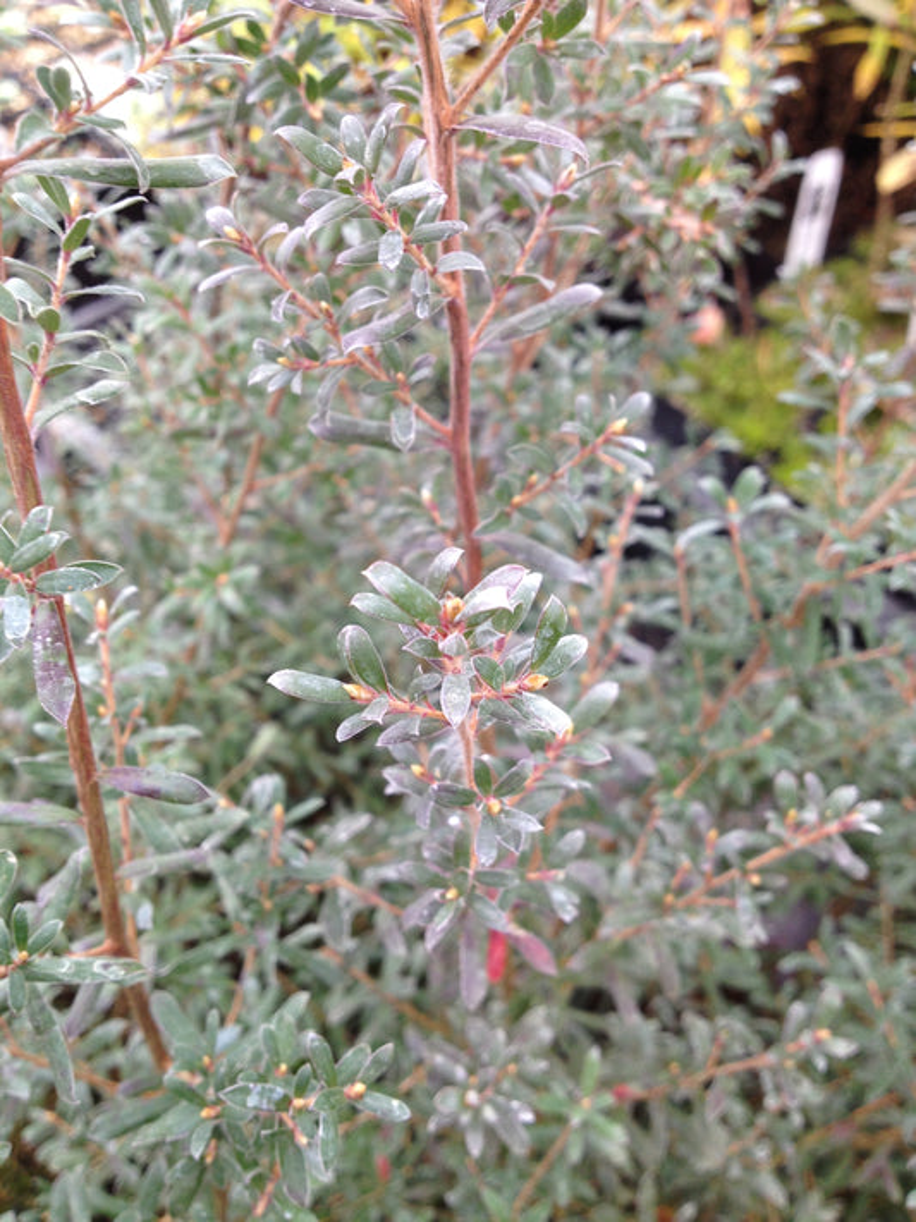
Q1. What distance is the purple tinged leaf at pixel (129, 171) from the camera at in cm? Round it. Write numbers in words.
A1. twenty centimetres

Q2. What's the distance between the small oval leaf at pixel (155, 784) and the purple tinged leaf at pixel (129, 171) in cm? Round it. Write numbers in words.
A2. ten centimetres

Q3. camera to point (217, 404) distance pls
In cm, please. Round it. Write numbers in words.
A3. thirty-three centimetres

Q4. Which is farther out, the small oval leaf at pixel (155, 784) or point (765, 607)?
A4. point (765, 607)

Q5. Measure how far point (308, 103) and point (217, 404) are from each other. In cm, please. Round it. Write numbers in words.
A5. eight centimetres

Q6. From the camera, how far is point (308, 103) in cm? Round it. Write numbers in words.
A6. twenty-seven centimetres

